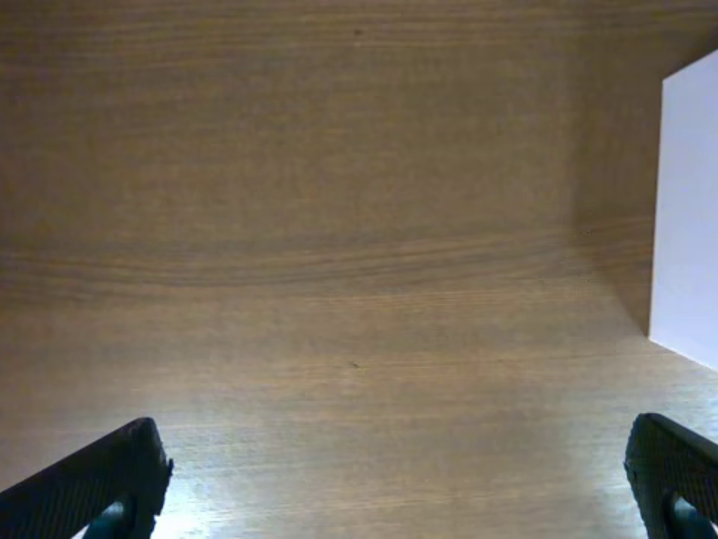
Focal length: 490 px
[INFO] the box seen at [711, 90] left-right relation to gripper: Right.
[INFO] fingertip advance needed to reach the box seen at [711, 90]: 23.7 cm.
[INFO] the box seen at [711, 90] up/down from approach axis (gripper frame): Up by 4.2 cm.
